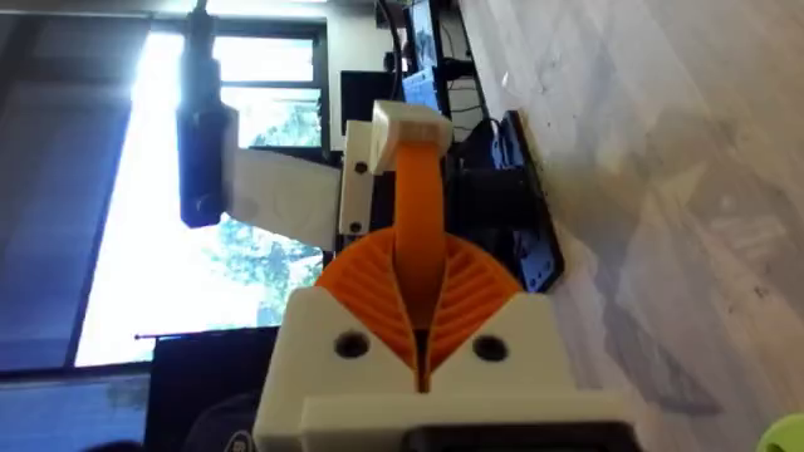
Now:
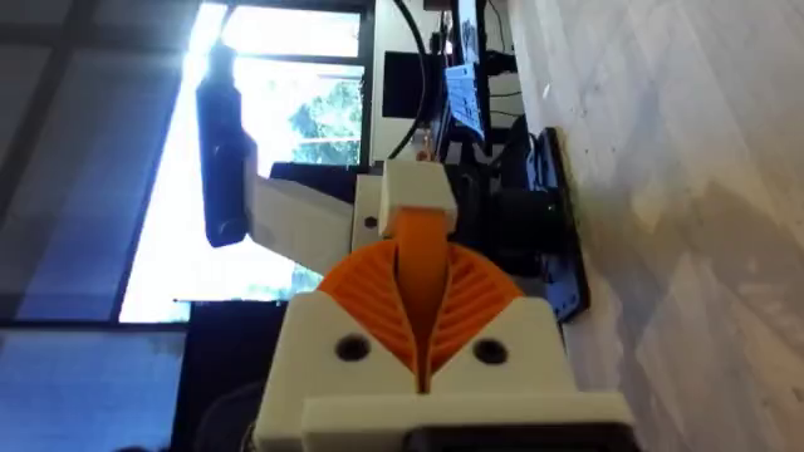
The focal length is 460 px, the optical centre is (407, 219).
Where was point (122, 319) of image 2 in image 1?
[78, 363]
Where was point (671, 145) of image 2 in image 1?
[627, 98]
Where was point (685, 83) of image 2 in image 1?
[634, 40]
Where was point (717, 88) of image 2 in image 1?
[663, 37]
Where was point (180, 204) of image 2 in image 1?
[137, 236]
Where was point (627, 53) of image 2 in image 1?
[578, 25]
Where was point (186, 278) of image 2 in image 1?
[147, 313]
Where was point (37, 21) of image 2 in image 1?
out of view
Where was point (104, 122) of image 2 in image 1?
[51, 157]
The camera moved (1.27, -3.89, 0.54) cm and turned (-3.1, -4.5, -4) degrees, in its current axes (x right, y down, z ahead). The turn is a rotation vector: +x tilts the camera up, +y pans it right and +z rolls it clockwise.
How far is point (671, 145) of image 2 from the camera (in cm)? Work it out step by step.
Same point in image 1: (627, 98)
Lens distortion: small
With the camera's turn undone = (627, 98) rotated by (3.1, 4.5, 4) degrees = (687, 83)
Disparity in y = 83 - 145 = -62 px
Pixels from centre = 83 - 219 = -136 px
Depth = (focal length · move down - pixels from centre · move ahead) / disparity = (460 · (-3.89) - (-136) · 0.54) / (-62) = (-1789.4 - (-73.44)) / (-62) = -1715.96 / (-62) = 27.7 cm
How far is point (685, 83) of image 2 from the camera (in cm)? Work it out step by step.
Same point in image 1: (634, 40)
Lens distortion: small
With the camera's turn undone = (634, 40) rotated by (3.1, 4.5, 4) degrees = (701, 21)
Disparity in y = 21 - 83 = -62 px
Pixels from centre = 21 - 219 = -198 px
Depth = (focal length · move down - pixels from centre · move ahead) / disparity = (460 · (-3.89) - (-198) · 0.54) / (-62) = (-1789.4 - (-106.92)) / (-62) = -1682.48 / (-62) = 27.1 cm
